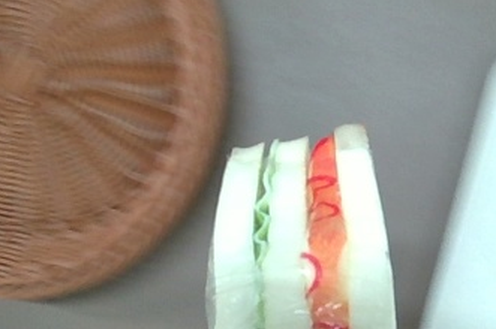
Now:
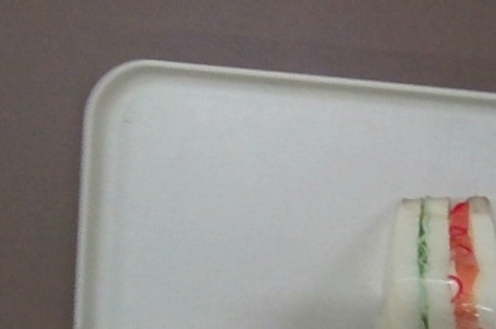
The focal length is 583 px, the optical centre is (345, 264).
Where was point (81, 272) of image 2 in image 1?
[460, 205]
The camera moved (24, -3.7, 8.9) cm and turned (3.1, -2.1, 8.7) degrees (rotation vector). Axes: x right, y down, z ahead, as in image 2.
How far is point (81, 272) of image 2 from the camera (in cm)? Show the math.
Same point in image 1: (460, 205)
Lens distortion: small
Corrected for the turn = (460, 205) rotated by (-3.1, 2.1, -8.7) degrees = (474, 218)
Shift in x = 474 − 81 = 393 px
Pixels from centre = 474 − 345 = 129 px
Depth = (focal length × move right − pixels from centre × move ahead) / shift = (583 × 24 − 129 × 8.9) / 393 = (13992 − 1148.1) / 393 = 12843.9 / 393 = 32.7 cm
